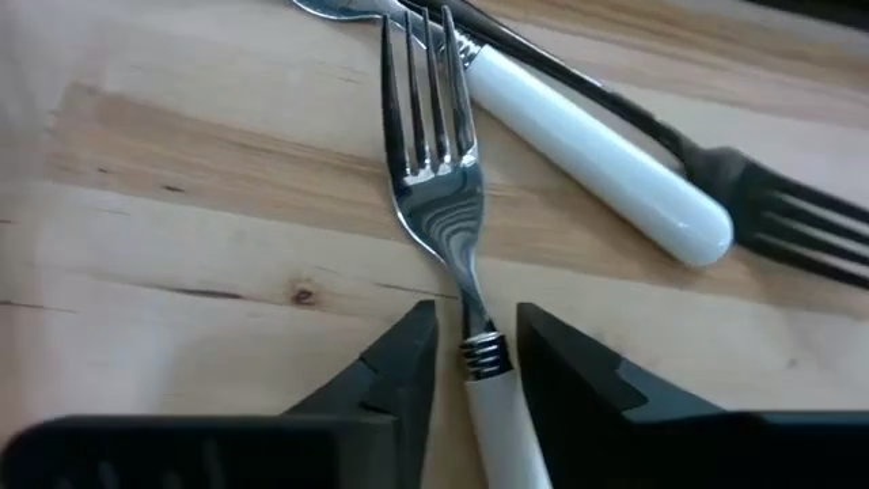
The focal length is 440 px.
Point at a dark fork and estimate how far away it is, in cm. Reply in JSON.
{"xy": [789, 218], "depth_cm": 9.9}
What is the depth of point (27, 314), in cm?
8.7
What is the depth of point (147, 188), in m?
0.091
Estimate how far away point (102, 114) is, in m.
0.092
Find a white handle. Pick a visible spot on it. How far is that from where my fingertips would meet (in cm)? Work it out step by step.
Where the fingertips would meet: at (478, 325), depth ≈ 11.0 cm
White handle: at (674, 212), depth ≈ 9.0 cm
Forward = object depth - fingertip depth = 9.0 - 11.0 = -2.0 cm
Right of the fingertips ≈ 3.9 cm
Down from the fingertips ≈ -2.6 cm
Total distance = sqrt(forward^2 + right^2 + down^2) = sqrt((-2.0)^2 + 3.9^2 + (-2.6)^2) = 5.1 cm
